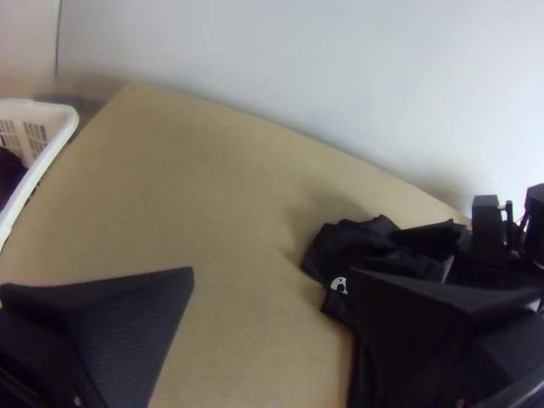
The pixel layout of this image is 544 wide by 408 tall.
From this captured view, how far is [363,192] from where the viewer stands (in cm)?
49.5

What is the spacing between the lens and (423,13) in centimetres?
37.5

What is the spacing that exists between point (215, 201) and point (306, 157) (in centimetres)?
21.6

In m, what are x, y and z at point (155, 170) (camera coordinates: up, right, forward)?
(0.049, -0.168, 0.347)

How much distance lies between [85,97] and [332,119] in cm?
73.3

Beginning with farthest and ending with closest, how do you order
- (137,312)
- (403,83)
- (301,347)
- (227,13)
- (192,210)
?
(403,83)
(227,13)
(192,210)
(301,347)
(137,312)

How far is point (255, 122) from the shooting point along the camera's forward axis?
500mm

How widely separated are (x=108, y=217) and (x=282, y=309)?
24.5 centimetres

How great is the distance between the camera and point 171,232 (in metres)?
0.303

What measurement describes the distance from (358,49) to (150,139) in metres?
0.459

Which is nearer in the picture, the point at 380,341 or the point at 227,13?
the point at 380,341

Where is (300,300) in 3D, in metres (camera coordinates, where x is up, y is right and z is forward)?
(-0.122, 0.036, 0.313)

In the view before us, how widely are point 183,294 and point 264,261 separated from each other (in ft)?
0.783

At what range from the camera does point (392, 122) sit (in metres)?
0.604

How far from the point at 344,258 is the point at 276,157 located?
0.699ft

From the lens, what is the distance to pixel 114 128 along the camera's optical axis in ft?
1.191

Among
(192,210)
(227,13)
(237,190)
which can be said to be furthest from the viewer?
(227,13)

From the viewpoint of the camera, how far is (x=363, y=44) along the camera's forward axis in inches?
18.34

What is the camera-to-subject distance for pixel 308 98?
0.587 m

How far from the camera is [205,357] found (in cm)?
23.1

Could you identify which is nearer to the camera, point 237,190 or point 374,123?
point 237,190

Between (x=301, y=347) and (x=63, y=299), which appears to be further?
(x=301, y=347)

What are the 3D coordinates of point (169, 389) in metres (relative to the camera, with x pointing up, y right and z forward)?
(-0.184, -0.101, 0.196)
